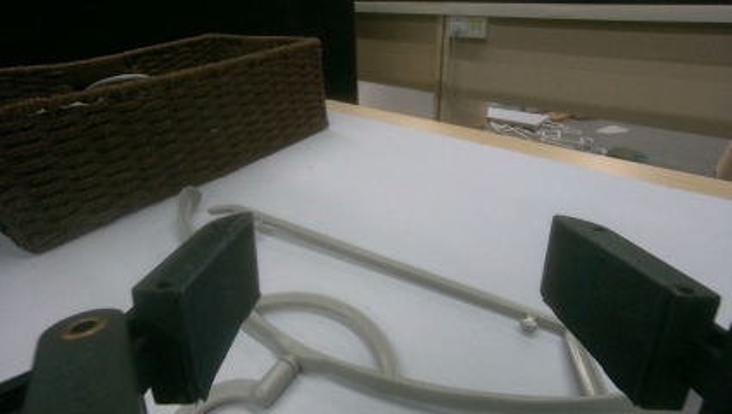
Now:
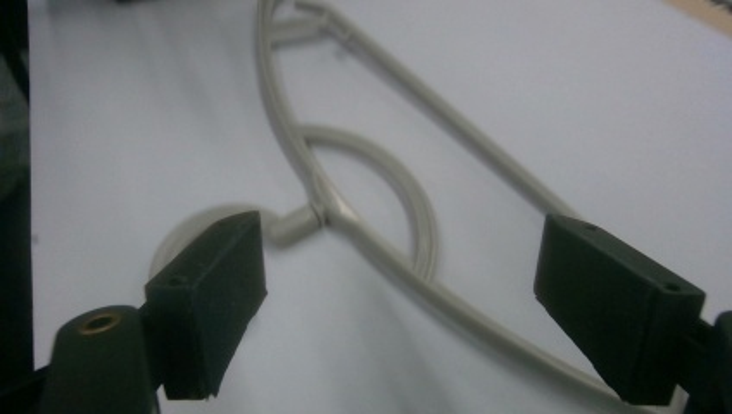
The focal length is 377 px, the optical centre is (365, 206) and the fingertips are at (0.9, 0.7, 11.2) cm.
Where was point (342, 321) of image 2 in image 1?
out of view
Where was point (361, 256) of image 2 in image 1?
[339, 385]
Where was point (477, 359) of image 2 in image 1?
out of view
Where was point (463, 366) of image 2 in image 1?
out of view
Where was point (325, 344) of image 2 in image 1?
out of view
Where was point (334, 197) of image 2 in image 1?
[296, 344]
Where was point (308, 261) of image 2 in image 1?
[294, 407]
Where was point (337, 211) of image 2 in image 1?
[304, 355]
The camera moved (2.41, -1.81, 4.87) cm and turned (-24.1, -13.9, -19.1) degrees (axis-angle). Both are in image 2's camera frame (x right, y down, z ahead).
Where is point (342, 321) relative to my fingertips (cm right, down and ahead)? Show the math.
In image 1: out of view, so can't triangulate
Depth ≈ 16.5 cm
Right of the camera = (x - centre x) × depth / focal length = (342 - 365) × 16.5 / 377 = -1.0 cm
Down from the camera = (y - centre y) × depth / focal length = (321 - 206) × 16.5 / 377 = 5.0 cm
From the fingertips = (right, down, depth) - fingertips = (-1.0, 5.0, 16.5) - (0.9, 0.7, 11.2) = (-1.9, 4.3, 5.3) cm
Between the fingers? no
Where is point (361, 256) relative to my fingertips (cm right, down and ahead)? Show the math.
In image 1: (339, 385)
Lens distortion: small
Corrected for the turn = (339, 385) rotated by (24.1, 13.9, 19.1) degrees = (402, 215)
Parallax in x = 402 - 361 = 41 px
Pixels from centre = 402 - 365 = 37 px
Depth = (focal length × move right - pixels from centre × move ahead) / parallax = (377 × 2.41 - 37 × 4.87) / 41 = (908.57 - 180.19) / 41 = 728.38 / 41 = 17.8 cm
Right of the camera = (x - centre x) × depth / focal length = (361 - 365) × 17.8 / 377 = -0.2 cm
Down from the camera = (y - centre y) × depth / focal length = (256 - 206) × 17.8 / 377 = 2.4 cm
From the fingertips = (right, down, depth) - fingertips = (-0.2, 2.4, 17.8) - (0.9, 0.7, 11.2) = (-1.1, 1.7, 6.6) cm
Between the fingers? no
